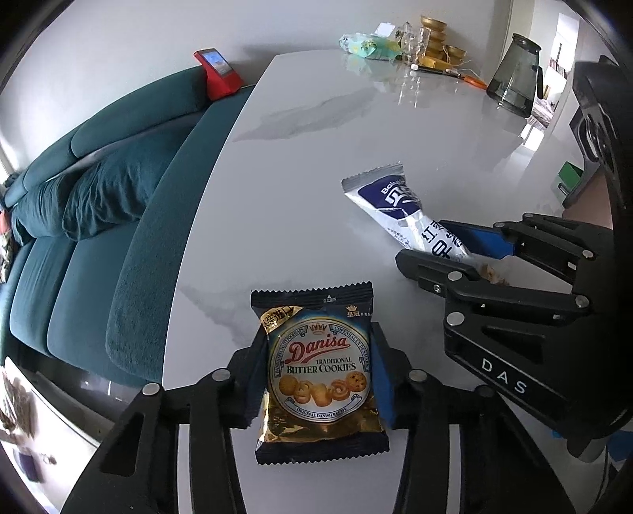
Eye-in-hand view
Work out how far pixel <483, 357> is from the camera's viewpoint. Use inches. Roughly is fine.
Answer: From where the picture was taken, pixel <483, 357> is about 2 inches away.
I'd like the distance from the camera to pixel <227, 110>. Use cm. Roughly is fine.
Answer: The depth of pixel <227, 110> is 53 centimetres.
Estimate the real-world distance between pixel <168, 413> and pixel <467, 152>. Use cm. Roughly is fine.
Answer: Straight-line distance, pixel <168, 413> to pixel <467, 152>: 34 centimetres.
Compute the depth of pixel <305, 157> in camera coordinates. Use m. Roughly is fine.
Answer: From the viewpoint of this photo, pixel <305, 157> is 0.21 metres away.
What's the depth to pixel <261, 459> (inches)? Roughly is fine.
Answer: In camera coordinates, pixel <261, 459> has a depth of 3 inches.
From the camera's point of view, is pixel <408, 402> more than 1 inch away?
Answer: yes
